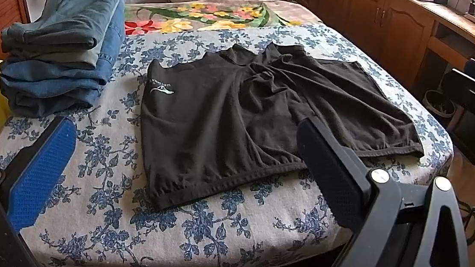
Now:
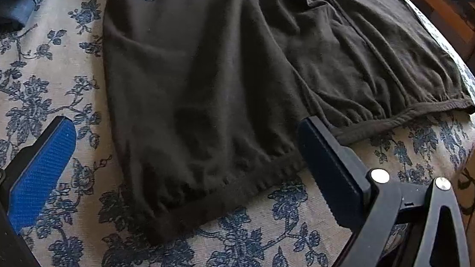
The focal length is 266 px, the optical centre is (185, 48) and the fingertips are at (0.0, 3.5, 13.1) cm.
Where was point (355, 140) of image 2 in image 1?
[279, 172]
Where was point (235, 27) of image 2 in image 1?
[218, 108]
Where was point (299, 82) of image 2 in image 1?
[248, 140]
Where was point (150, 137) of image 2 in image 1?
[161, 163]
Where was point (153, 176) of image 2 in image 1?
[160, 178]
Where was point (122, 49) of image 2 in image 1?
[151, 122]
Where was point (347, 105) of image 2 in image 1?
[281, 153]
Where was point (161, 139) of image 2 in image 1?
[166, 164]
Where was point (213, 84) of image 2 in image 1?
[197, 140]
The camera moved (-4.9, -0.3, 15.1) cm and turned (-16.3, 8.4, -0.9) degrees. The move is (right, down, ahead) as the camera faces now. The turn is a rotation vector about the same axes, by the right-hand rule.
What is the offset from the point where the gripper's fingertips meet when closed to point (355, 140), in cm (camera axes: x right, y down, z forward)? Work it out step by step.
Match in image 1: (279, 172)
Lens distortion: too large to triangulate
Depth by eye ≈ 13.7 cm
Right of the camera ≈ 10.8 cm
Down from the camera ≈ 5.8 cm
From the fingertips = (right, down, depth) − fingertips = (10.8, 5.8, 13.7) − (0.0, 3.5, 13.1) = (10.8, 2.3, 0.6) cm
Between the fingers? no
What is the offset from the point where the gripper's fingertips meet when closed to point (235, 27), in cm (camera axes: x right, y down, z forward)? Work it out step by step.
Match in image 1: (218, 108)
Lens distortion: small
Corrected for the turn = (218, 108) rotated by (16.3, -8.4, 0.9) degrees = (178, 31)
Disparity in x = 178 − 235 = -57 px
Pixels from centre = 178 − 185 = -7 px
Depth = (focal length × move right − pixels from centre × move ahead) ÷ disparity = (266 × (-4.9) − (-7) × 15.1) ÷ (-57) = (-1303.4 − (-105.7)) ÷ (-57) = -1197.7 ÷ (-57) = 21.0 cm
Right of the camera = (x − centre x) × depth ÷ focal length = (235 − 185) × 21.0 ÷ 266 = 3.9 cm
Down from the camera = (y − centre y) × depth ÷ focal length = (27 − 48) × 21.0 ÷ 266 = -1.7 cm
From the fingertips = (right, down, depth) − fingertips = (3.9, -1.7, 21.0) − (0.0, 3.5, 13.1) = (3.9, -5.2, 7.9) cm
Between the fingers? no
